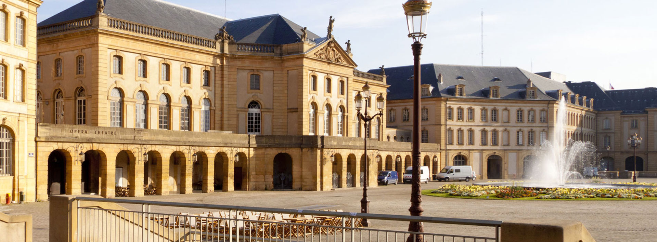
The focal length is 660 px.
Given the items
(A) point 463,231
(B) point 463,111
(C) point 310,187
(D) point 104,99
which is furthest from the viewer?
(B) point 463,111

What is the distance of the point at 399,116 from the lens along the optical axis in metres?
79.4

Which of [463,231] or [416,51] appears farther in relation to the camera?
[463,231]

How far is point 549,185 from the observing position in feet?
152

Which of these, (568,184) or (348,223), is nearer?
(348,223)

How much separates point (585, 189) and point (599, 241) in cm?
2041

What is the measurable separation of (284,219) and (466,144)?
61291mm

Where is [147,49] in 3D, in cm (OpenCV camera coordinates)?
(-1181, -465, 4291)

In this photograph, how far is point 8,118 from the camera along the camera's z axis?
30.3 metres

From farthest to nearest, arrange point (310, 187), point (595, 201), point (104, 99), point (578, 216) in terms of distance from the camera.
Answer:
point (310, 187), point (104, 99), point (595, 201), point (578, 216)

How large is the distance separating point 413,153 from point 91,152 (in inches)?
1217

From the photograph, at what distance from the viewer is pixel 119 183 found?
4028 centimetres

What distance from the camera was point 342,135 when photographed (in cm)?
5641

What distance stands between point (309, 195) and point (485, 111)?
1656 inches

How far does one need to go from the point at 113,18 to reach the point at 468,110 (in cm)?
4838

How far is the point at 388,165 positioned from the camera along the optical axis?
6550 centimetres

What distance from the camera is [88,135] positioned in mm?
35156

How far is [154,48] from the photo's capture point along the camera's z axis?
142ft

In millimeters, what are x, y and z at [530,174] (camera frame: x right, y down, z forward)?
(24440, 6477, 79625)

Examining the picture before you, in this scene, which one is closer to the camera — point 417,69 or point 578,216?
point 417,69

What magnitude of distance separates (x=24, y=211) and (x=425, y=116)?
57.2 m

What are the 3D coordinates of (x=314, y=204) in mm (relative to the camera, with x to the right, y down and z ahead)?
(-714, 4291, 33906)

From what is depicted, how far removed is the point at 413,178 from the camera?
13.1 m
